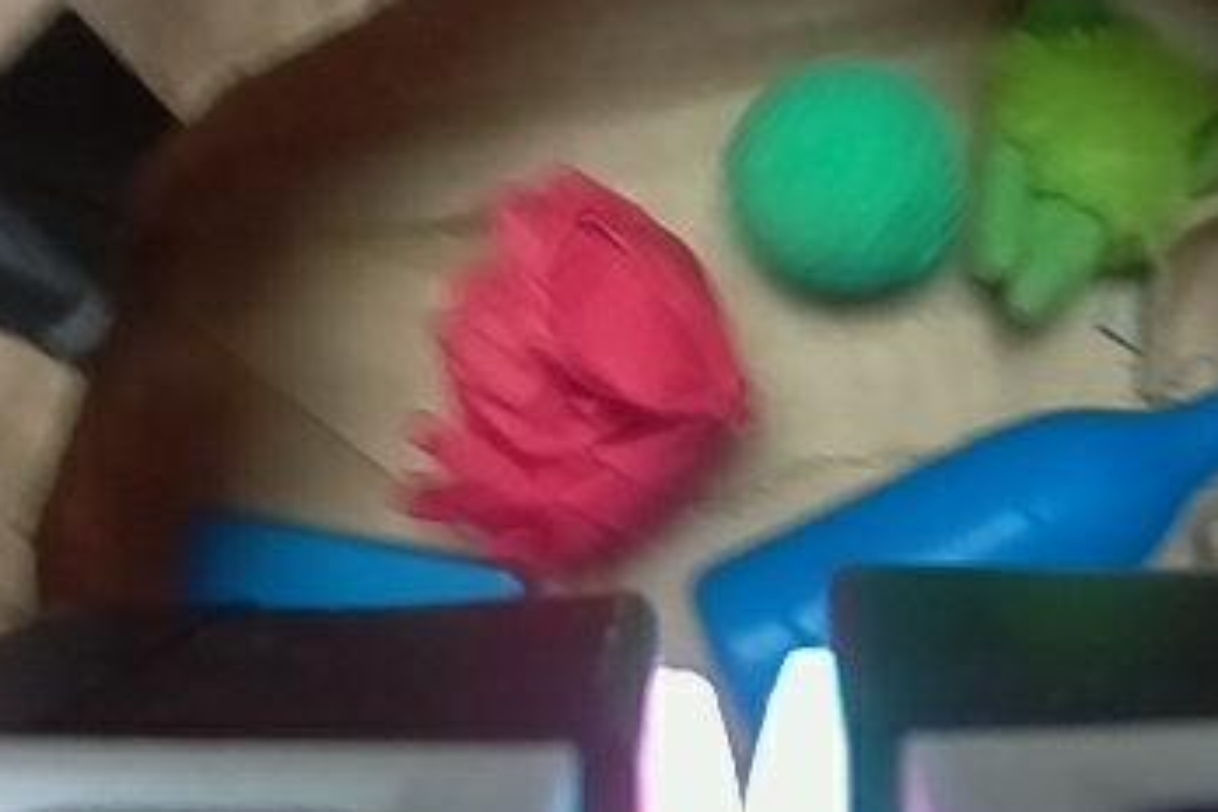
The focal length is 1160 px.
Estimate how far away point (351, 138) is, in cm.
21.3
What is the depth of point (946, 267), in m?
0.21
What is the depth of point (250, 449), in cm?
20.8
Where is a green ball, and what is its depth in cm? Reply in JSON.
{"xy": [845, 183], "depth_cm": 18.7}
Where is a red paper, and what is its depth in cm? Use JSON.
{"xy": [582, 341], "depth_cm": 17.3}
